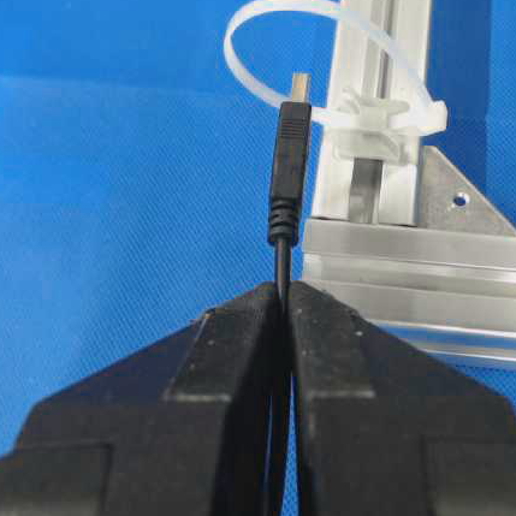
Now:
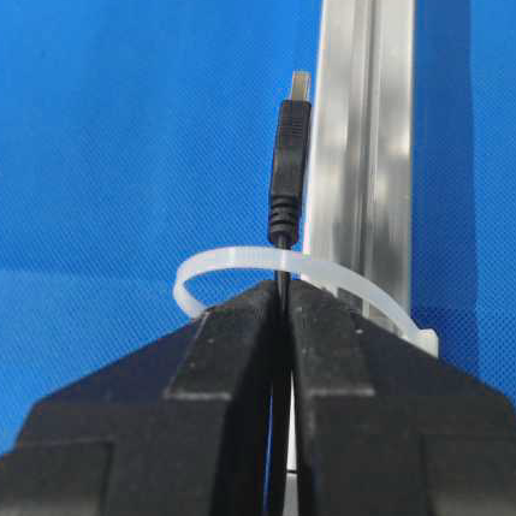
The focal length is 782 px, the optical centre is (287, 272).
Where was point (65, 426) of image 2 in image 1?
on the gripper
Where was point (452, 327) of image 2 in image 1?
[464, 132]
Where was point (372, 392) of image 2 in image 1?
on the gripper
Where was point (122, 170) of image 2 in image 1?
[176, 1]
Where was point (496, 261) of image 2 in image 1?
[507, 79]
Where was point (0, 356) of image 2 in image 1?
[68, 149]
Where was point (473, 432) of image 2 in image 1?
on the gripper
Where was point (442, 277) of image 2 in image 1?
[457, 91]
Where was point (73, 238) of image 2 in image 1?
[132, 56]
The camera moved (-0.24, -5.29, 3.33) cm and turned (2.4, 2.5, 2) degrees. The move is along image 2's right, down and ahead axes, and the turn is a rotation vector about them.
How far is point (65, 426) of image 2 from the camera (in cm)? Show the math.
Same point in image 1: it moves with the camera, so can't triangulate
Depth by eye ≈ 7.7 cm
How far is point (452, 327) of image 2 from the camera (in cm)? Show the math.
Same point in image 1: (464, 132)
Lens distortion: small
Without the rotation = (464, 132) rotated by (-2.4, -2.5, -2) degrees = (423, 161)
Disparity in y = 161 − 327 = -166 px
Pixels from centre = 161 − 272 = -111 px
Depth = (focal length × move down − pixels from centre × move ahead) / disparity = (782 × (-5.29) − (-111) × 3.33) / (-166) = (-4136.78 − (-369.63)) / (-166) = -3767.15 / (-166) = 22.7 cm
